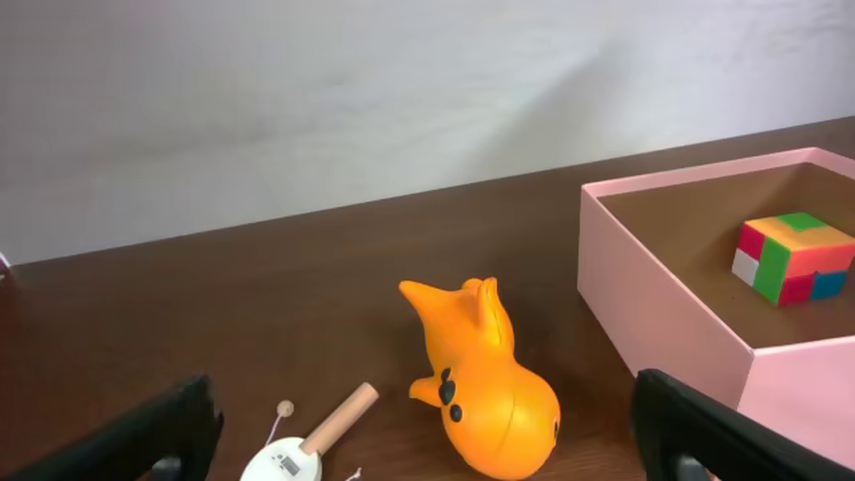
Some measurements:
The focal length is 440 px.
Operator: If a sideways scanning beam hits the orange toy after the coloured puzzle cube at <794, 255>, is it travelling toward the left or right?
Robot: left
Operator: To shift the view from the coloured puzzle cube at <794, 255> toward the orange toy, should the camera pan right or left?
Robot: left
